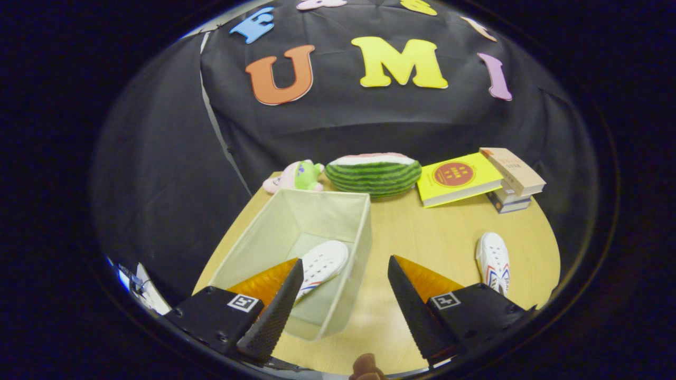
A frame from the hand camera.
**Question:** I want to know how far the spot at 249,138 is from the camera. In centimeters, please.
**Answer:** 74.0cm

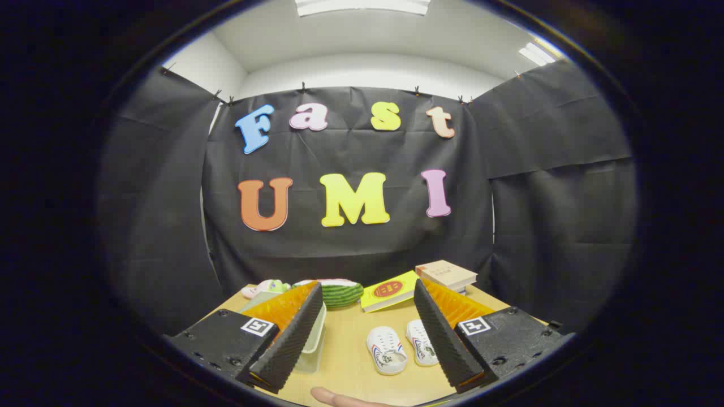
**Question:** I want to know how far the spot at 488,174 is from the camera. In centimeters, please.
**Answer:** 100.3cm

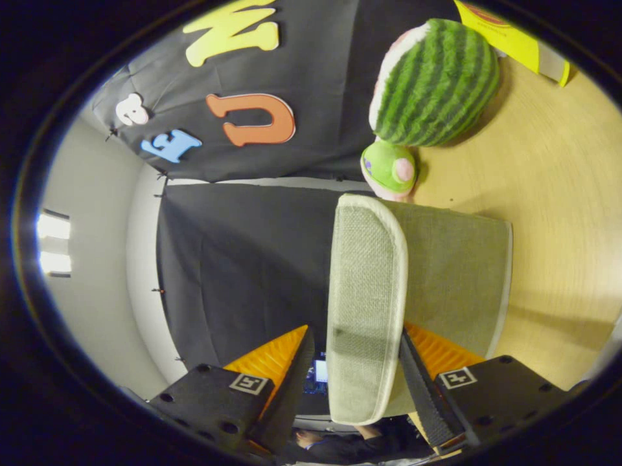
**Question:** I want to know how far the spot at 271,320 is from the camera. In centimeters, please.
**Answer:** 87.2cm

